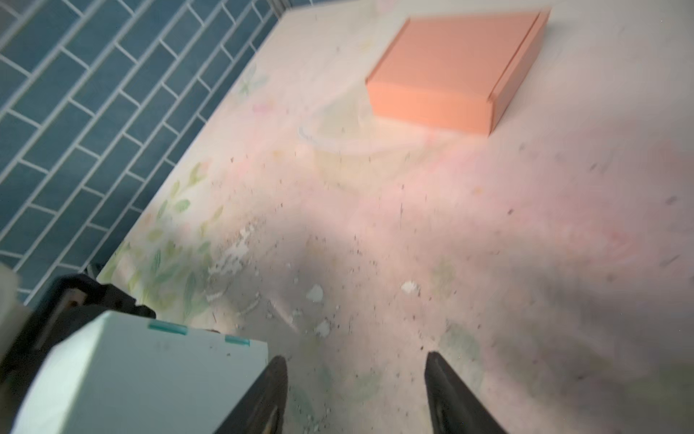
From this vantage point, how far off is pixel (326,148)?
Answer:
34.6 centimeters
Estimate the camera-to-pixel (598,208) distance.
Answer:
18.7 centimeters
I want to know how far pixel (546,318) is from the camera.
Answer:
17.6 centimeters
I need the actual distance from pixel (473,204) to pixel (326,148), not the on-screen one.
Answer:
20.8 centimeters
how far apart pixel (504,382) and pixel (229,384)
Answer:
18.1 centimeters
